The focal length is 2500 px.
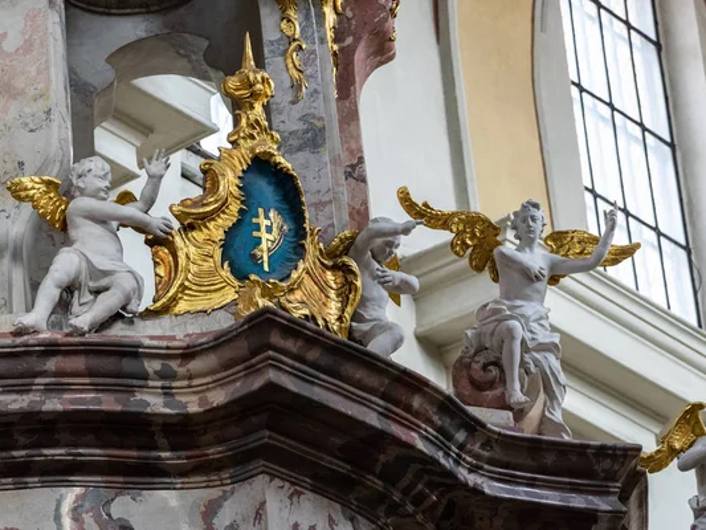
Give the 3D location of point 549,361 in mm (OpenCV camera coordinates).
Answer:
(861, 422, 10996)

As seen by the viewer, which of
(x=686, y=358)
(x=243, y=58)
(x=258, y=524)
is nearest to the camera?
(x=258, y=524)

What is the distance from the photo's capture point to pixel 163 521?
30.7ft

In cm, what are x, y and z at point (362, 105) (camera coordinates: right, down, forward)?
(6, -102, 1593)

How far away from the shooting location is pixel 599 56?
18.9 metres

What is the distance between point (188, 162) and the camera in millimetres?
15004

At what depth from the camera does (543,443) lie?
405 inches

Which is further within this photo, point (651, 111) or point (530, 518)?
point (651, 111)

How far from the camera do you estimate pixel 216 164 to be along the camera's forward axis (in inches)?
416

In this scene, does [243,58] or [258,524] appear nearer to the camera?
[258,524]

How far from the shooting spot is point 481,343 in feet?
36.2

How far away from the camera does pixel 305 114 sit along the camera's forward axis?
11210mm

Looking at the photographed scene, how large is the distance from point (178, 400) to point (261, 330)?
1.37 feet

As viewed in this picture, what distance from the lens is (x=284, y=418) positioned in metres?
9.47

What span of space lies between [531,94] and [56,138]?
744 centimetres

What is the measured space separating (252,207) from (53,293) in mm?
1076

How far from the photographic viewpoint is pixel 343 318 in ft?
34.7

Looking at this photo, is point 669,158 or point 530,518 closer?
point 530,518

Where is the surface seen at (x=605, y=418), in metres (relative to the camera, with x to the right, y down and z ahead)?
(1.63, 0.99, 16.16)

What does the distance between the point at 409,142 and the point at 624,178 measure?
2822 millimetres

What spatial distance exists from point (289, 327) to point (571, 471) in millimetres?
1633

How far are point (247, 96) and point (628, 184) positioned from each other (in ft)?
27.1

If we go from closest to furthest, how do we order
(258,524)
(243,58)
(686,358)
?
(258,524) < (243,58) < (686,358)
